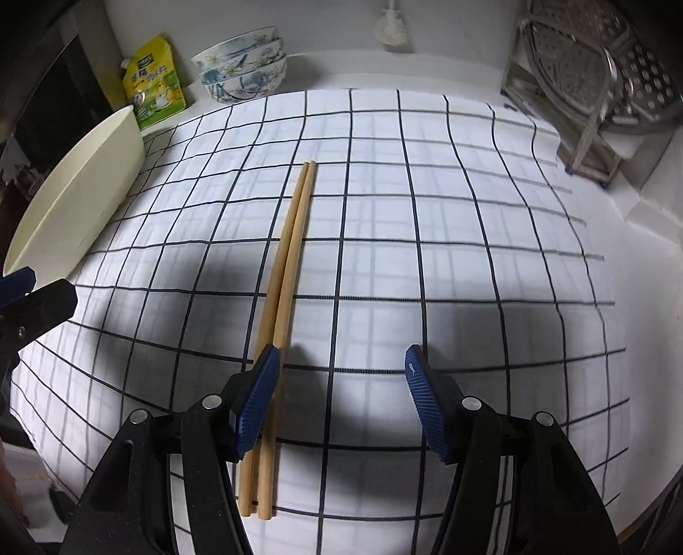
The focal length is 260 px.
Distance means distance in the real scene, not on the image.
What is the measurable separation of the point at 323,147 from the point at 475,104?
15.9 centimetres

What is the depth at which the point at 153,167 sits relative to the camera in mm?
227

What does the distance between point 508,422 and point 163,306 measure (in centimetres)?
19.8

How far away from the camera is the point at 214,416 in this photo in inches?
2.65

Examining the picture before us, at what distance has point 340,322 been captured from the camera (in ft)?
0.45

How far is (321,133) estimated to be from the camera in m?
0.21

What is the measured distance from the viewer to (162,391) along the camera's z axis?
12.4 cm

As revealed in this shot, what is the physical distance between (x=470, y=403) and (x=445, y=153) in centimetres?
20.1

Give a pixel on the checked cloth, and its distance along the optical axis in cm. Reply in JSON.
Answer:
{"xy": [427, 213], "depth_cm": 16.4}

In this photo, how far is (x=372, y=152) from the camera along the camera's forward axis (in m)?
0.20

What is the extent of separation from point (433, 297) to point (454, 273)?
21 mm

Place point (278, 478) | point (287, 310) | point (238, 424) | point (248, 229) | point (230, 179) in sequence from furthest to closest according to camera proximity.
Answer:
1. point (230, 179)
2. point (248, 229)
3. point (287, 310)
4. point (278, 478)
5. point (238, 424)

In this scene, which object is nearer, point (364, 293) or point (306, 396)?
point (306, 396)

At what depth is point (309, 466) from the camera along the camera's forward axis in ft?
0.35

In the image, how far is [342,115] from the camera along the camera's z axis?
216 millimetres

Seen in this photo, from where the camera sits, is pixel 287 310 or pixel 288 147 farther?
pixel 288 147

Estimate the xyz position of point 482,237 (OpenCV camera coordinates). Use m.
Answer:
(0.091, -0.035, 0.153)

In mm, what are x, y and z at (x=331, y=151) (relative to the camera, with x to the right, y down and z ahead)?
(-9, -119, 200)
